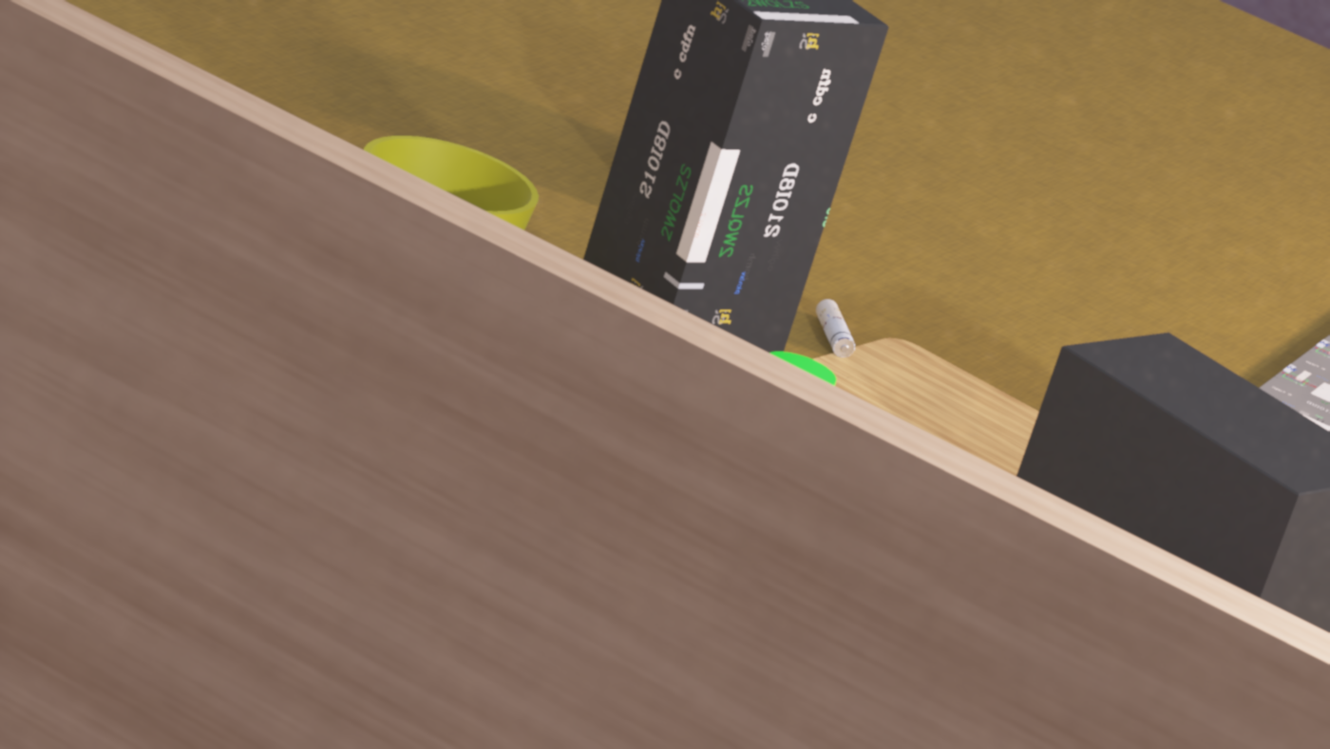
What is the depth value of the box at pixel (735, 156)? 1.82 meters.
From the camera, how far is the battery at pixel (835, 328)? 2.06 meters.
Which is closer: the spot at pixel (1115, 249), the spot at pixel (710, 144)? The spot at pixel (710, 144).
